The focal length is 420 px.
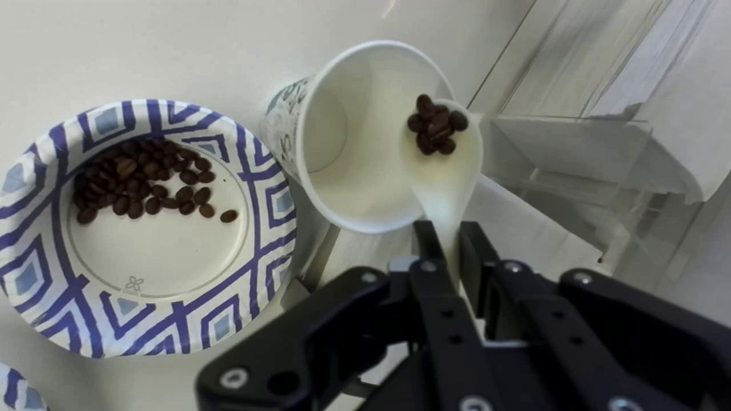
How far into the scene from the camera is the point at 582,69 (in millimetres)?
312

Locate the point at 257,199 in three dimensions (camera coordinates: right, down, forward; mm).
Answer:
(-71, -5, 270)

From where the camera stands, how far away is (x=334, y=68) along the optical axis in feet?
0.573

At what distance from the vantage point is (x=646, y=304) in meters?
0.107

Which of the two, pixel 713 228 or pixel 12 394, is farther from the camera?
pixel 713 228

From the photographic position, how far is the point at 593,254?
0.275 meters

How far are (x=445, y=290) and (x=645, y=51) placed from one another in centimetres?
25.1

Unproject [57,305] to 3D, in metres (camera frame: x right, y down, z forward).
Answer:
(-0.162, 0.051, 0.219)

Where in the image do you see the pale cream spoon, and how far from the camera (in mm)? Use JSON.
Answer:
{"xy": [440, 197], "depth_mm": 188}

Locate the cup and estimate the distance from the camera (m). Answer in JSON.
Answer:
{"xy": [328, 131], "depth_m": 0.294}

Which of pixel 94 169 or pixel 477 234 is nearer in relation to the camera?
pixel 477 234

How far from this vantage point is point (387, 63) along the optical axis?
206 millimetres

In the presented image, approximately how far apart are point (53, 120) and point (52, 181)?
1.50 inches

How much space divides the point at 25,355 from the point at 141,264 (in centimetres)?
7.9

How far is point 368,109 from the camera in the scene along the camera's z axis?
0.273 metres

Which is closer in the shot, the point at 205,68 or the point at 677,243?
the point at 205,68

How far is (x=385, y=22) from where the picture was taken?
30.3 centimetres

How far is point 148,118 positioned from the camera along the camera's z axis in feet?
0.703

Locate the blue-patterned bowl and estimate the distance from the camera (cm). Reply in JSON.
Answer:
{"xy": [160, 257], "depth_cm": 26.4}

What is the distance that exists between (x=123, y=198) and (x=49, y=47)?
3.37 inches
